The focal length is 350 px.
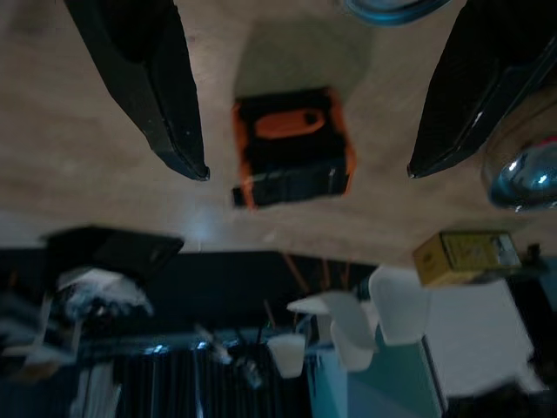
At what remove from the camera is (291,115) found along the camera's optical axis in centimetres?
25.6

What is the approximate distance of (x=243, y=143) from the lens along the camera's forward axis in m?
0.25

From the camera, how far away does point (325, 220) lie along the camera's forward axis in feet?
1.50

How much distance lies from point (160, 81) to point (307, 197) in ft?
0.67

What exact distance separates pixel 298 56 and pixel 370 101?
0.08 metres

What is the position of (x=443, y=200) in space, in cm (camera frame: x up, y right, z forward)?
(2.1, 22.3, 46.4)

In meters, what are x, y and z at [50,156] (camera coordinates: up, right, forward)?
(0.051, -0.194, 0.294)

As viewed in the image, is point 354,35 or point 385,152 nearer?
point 354,35

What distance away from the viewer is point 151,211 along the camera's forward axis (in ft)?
1.26

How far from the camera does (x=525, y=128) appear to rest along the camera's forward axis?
26.7 cm

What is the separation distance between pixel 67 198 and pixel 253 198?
217 millimetres

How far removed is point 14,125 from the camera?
262mm

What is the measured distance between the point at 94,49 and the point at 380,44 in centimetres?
21.5

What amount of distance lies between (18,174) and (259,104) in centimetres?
23.0

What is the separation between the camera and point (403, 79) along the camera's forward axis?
270 mm

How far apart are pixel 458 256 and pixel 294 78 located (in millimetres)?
418

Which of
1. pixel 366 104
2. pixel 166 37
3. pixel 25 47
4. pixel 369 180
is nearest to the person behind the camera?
pixel 166 37

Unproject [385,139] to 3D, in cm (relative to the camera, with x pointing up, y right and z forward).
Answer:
(7.5, 10.5, 33.6)

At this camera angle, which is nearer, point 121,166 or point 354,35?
point 354,35

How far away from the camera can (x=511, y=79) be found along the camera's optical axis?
0.07 m

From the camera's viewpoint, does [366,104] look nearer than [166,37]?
No

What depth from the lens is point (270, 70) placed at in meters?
0.26

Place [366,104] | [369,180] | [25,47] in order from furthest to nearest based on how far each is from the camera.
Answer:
[369,180]
[366,104]
[25,47]
